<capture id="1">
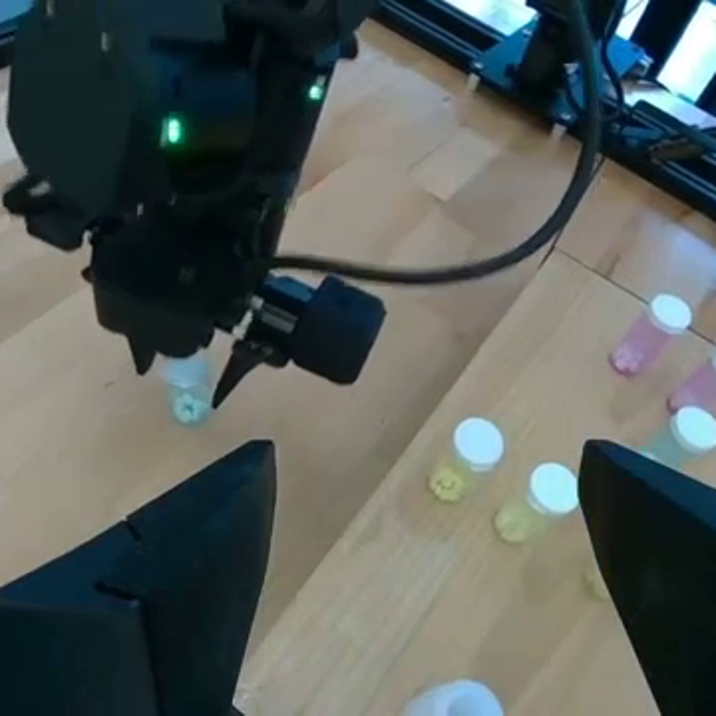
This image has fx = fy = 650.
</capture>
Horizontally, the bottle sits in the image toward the right.
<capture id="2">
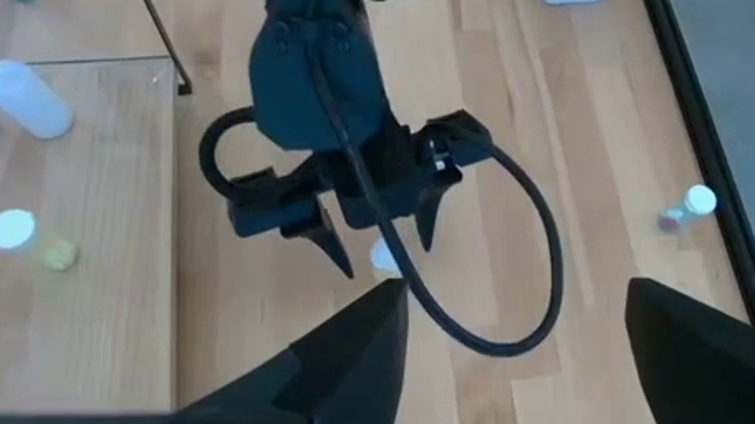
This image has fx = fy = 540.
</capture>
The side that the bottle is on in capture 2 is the left.
